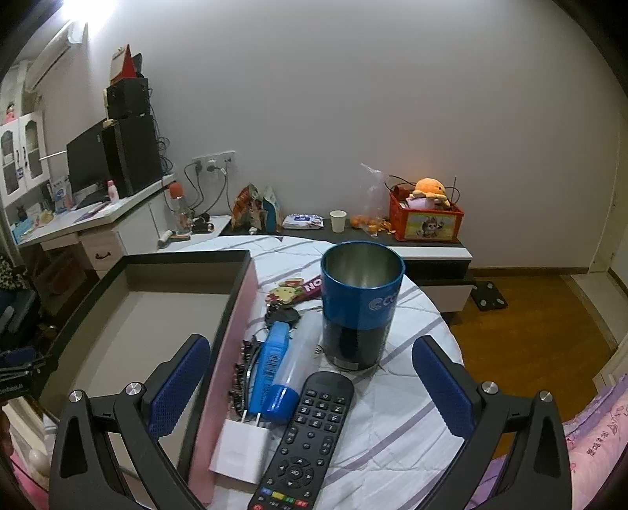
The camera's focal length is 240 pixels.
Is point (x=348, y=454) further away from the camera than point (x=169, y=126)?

No.

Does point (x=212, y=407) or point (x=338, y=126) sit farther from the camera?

Checking point (x=212, y=407) against point (x=338, y=126), the farther from the camera turns out to be point (x=338, y=126).

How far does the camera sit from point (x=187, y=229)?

Point (x=187, y=229) lies at roughly 1.101 meters from the camera.

